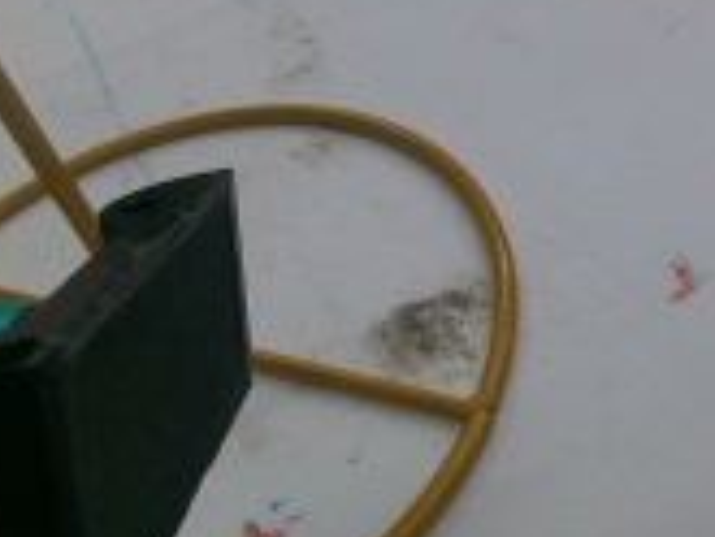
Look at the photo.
20 inches — is the spot at (526, 97) closer than that to the camera? Write 1 for yes and 0 for no. 1
7.7 inches — is the spot at (158, 517) closer than that to the camera? Write 1 for yes and 0 for no. 1
5 inches — is the spot at (374, 6) closer than that to the camera? Write 1 for yes and 0 for no. 0
15 inches — is the spot at (374, 231) closer than that to the camera? Write 1 for yes and 0 for no. 1
14 inches — is the spot at (409, 171) closer than that to the camera? Write 1 for yes and 0 for no. 1
5.3 inches — is the spot at (149, 530) closer than that to the camera? Write 1 for yes and 0 for no. 1
